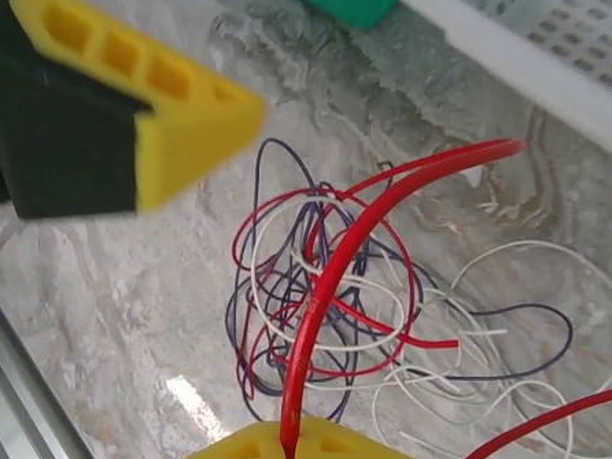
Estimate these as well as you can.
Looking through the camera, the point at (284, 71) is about 37.3 cm away.
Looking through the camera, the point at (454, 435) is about 27.3 cm away.
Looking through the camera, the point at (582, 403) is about 26.0 cm away.
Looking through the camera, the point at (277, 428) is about 8.5 cm away.
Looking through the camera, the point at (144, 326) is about 35.0 cm away.
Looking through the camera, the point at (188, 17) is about 41.7 cm away.
